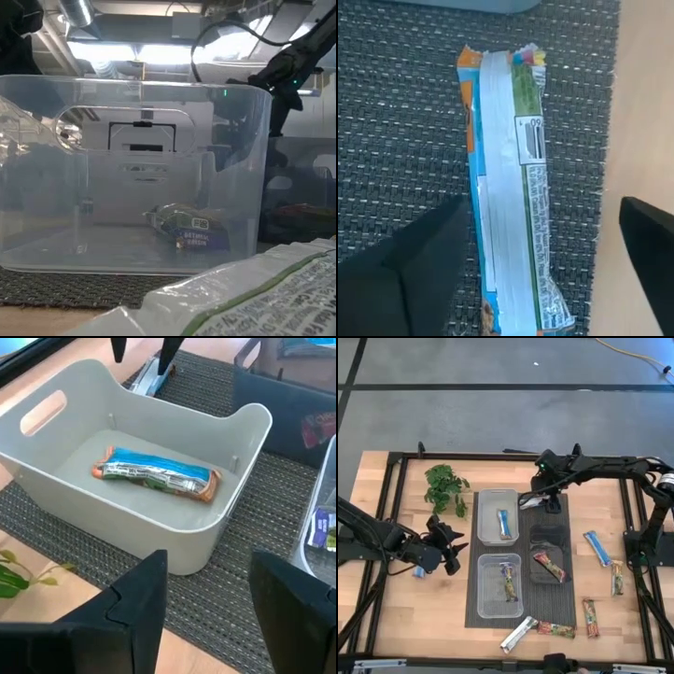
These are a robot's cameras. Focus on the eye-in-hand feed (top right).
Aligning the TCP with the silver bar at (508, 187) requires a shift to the left.
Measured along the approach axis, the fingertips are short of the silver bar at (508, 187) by 0.4 in.
